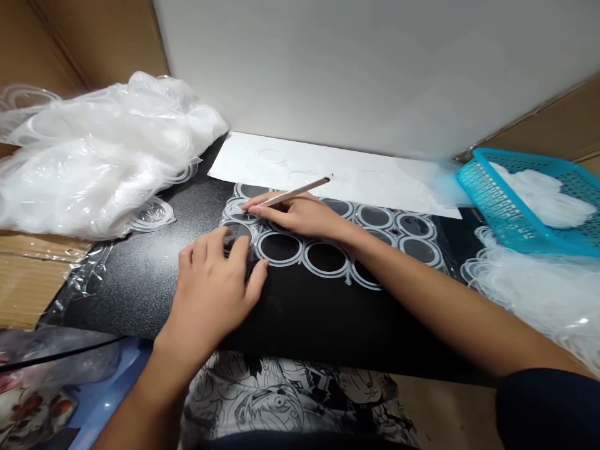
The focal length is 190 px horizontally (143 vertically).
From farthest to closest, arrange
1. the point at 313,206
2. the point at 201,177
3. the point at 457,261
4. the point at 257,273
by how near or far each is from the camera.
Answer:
1. the point at 457,261
2. the point at 201,177
3. the point at 313,206
4. the point at 257,273

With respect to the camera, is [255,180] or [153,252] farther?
[255,180]

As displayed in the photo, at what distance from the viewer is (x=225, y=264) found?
0.636 ft

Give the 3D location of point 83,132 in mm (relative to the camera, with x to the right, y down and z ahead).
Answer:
(-264, -155, 174)

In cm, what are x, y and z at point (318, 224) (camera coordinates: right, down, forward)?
(2.0, 0.0, 26.4)

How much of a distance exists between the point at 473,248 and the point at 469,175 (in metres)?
0.194

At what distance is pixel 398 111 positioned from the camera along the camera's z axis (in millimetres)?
473

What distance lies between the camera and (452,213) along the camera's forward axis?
1.504 ft

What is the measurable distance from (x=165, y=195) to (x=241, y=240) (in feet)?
0.601

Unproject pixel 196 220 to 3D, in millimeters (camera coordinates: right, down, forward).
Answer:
(-159, -9, 273)

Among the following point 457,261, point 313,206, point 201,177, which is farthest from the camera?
point 457,261

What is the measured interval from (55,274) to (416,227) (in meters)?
0.546

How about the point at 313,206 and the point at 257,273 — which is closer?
the point at 257,273

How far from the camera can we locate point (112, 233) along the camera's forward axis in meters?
0.203

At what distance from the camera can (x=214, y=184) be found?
0.316 m

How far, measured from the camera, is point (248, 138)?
0.405 meters

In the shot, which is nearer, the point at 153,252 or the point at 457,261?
the point at 153,252

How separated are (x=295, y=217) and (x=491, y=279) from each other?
12.88 inches

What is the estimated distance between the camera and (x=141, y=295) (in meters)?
0.200

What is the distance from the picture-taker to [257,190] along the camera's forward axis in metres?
0.340

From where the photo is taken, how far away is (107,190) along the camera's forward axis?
19.1 centimetres

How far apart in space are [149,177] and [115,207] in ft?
0.248

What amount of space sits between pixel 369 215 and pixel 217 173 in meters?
0.286
